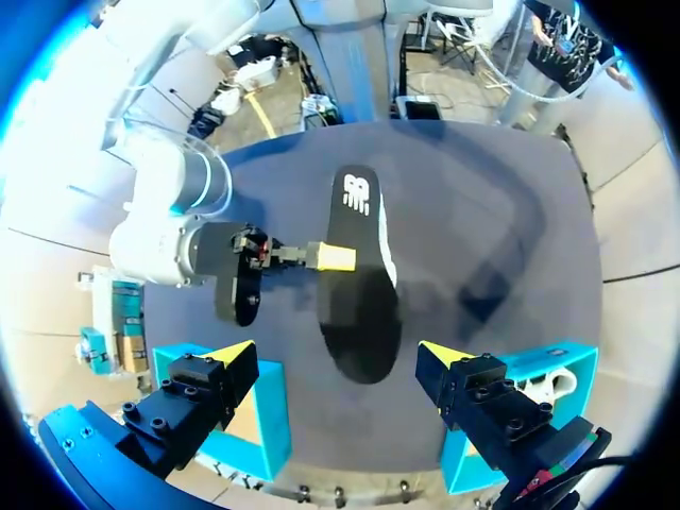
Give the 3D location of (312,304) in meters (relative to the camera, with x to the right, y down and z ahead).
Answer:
(-0.058, 0.101, 0.505)

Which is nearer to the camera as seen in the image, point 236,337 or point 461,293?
point 461,293

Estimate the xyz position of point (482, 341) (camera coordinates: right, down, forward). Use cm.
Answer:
(32.7, 18.4, 40.8)

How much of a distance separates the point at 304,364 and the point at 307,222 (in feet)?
1.125

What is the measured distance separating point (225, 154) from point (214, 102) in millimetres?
1851

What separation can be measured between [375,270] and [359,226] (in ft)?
0.168

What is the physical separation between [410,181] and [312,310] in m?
0.386

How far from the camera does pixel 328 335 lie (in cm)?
22.7

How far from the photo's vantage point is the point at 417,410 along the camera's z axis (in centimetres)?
41.2

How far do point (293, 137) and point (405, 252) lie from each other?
46.5cm

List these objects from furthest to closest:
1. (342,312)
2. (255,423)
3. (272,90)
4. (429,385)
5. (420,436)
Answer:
(272,90), (255,423), (420,436), (342,312), (429,385)

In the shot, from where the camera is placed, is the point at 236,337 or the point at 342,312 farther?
the point at 236,337

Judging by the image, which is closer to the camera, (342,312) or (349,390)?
(342,312)

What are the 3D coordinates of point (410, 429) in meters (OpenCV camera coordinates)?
(0.173, 0.405, 0.404)

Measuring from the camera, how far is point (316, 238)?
52.8cm

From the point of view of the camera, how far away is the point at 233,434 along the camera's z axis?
0.485m

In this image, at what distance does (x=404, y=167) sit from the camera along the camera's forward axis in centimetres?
51.0

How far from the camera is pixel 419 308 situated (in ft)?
1.491

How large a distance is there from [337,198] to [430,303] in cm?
32.4

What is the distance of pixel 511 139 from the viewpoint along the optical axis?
0.454 metres

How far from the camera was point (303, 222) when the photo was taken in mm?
542

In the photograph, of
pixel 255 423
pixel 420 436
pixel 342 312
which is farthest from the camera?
pixel 255 423

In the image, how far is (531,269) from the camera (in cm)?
40.3
